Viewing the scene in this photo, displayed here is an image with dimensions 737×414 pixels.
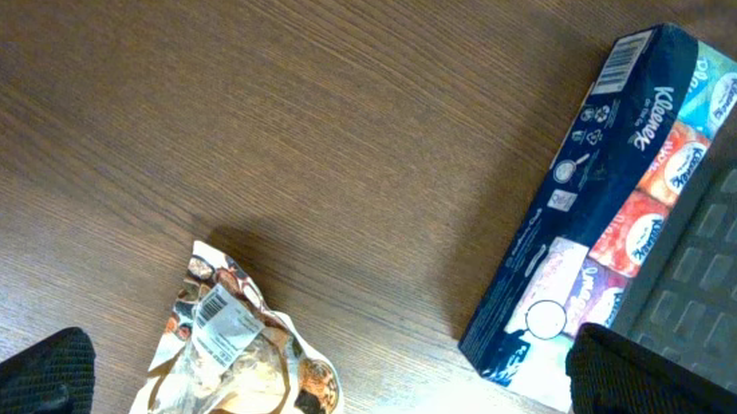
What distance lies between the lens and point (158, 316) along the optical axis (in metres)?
0.30

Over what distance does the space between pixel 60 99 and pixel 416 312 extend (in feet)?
0.95

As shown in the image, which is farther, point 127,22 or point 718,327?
point 718,327

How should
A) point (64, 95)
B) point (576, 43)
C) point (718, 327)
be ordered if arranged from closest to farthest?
point (64, 95), point (718, 327), point (576, 43)

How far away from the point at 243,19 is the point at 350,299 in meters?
0.21

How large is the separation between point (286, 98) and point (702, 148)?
284mm

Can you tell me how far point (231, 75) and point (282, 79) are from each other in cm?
3.4

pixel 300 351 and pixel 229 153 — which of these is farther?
pixel 229 153

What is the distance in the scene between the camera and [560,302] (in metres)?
0.29

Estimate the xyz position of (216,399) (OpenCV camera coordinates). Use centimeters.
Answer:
(-9.5, 12.1, 27.0)

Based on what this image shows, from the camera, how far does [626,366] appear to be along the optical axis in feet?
0.24

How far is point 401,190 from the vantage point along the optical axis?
1.066 ft

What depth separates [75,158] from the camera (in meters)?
0.28

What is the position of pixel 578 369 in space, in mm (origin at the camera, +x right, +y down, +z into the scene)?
(42, 33, 89)

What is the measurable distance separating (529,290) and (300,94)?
0.21 m

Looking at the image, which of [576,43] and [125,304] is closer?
[125,304]

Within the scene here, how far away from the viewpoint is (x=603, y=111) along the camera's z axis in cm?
31.3

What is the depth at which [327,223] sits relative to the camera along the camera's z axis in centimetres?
31.8

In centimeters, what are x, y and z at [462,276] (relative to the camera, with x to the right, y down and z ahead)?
(7.3, 5.4, 34.5)

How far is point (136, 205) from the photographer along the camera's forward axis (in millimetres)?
291

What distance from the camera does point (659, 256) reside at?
0.37 metres

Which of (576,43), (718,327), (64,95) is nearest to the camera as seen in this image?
(64,95)

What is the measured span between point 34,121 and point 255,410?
234 mm
